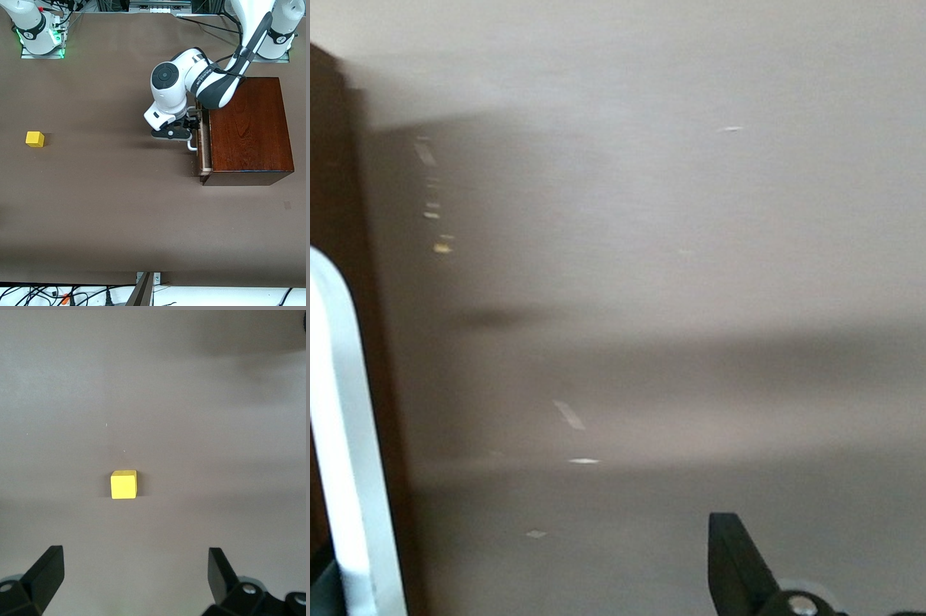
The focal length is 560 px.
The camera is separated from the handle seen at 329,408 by 0.114 metres.
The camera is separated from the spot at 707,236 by 0.249 metres.
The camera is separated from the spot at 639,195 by 0.249 metres.
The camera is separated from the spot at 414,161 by 0.255 metres.
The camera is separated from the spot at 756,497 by 0.263 metres.
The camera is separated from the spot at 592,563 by 0.275 metres.
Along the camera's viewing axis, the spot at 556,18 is 0.242 metres out.
